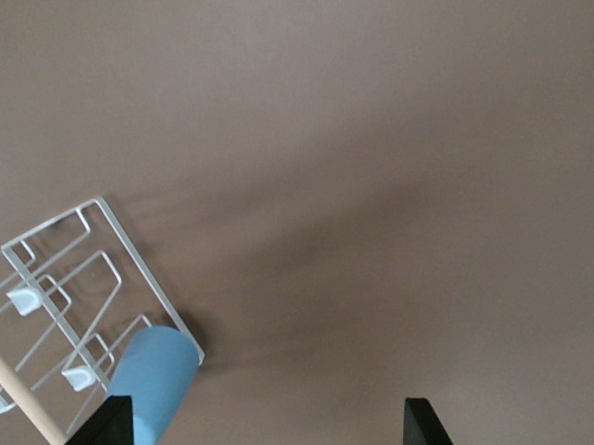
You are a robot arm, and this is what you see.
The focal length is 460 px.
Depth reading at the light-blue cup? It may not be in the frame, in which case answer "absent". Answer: 41.2 cm
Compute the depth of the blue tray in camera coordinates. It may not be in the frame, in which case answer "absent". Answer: absent
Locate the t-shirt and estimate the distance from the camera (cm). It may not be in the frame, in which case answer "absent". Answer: absent
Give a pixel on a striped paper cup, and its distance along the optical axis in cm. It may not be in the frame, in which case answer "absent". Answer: absent
